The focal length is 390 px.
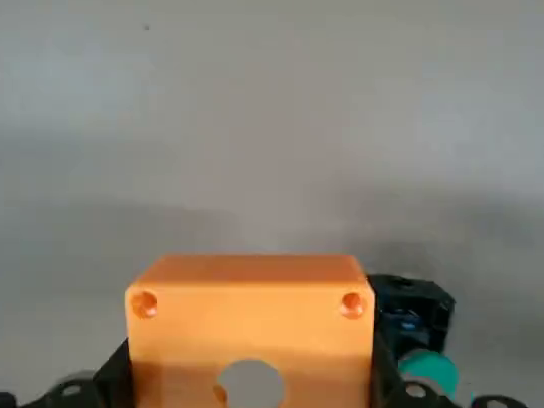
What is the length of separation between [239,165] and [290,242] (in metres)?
0.071

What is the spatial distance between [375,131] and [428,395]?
225 mm

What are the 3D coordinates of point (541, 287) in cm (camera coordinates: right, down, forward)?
(21.9, 6.8, 30.9)

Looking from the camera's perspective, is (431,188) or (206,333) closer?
(206,333)

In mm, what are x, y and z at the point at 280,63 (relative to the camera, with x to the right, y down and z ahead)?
(6, -101, 284)

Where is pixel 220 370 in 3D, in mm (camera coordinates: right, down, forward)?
(-16, 52, 120)

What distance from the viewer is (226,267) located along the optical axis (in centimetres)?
13.5

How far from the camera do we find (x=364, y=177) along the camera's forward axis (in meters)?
0.296

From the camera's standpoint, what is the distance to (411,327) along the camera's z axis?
0.274 m

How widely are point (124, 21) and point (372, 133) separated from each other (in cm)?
19.6

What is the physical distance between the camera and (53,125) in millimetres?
291

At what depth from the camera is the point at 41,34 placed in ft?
0.924

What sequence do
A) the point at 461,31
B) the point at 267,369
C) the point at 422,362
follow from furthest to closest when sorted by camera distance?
the point at 267,369 → the point at 461,31 → the point at 422,362

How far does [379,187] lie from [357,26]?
11.8 centimetres

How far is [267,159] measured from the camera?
0.294 m

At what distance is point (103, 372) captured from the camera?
110 millimetres

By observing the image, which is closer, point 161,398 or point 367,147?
point 161,398

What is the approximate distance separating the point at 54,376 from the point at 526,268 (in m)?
0.396

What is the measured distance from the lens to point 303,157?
0.294 meters

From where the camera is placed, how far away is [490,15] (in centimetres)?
27.8

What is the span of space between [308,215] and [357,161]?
0.182 feet

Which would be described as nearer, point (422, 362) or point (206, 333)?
point (206, 333)

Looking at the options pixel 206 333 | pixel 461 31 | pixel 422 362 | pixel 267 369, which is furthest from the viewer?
pixel 267 369
